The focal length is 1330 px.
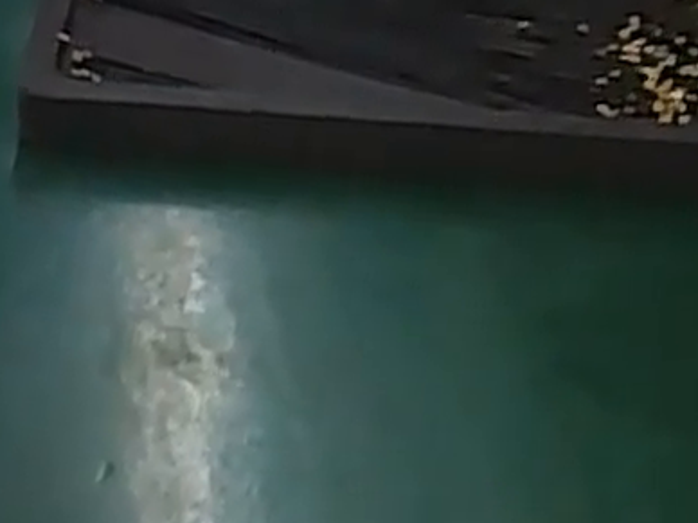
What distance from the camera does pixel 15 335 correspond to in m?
0.348

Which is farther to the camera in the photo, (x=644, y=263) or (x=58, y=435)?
(x=644, y=263)

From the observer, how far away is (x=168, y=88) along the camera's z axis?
405 millimetres

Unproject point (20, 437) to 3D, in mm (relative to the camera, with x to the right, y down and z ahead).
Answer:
(-79, 42, 322)

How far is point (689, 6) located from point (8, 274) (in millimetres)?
238

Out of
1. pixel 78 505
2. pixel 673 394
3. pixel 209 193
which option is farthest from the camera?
pixel 209 193

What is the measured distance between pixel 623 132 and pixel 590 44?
0.145 feet

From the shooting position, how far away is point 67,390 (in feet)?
1.101

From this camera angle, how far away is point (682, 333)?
1.205ft

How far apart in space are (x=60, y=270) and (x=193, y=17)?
0.114 meters

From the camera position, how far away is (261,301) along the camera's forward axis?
1.207ft

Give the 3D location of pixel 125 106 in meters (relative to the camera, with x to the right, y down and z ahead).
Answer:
(-0.067, -0.046, 0.394)

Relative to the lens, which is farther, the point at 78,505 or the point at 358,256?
the point at 358,256

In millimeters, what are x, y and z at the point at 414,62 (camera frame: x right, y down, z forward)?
(21, -65, 429)

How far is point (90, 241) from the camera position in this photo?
1.250 ft

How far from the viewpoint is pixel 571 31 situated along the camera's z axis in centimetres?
43.6

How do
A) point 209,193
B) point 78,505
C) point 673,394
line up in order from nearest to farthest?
point 78,505, point 673,394, point 209,193

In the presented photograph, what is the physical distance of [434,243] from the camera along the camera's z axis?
387 mm

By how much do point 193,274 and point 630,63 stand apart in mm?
161

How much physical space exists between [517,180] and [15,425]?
0.533 ft

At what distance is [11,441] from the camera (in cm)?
32.1

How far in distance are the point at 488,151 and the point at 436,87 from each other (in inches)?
1.38
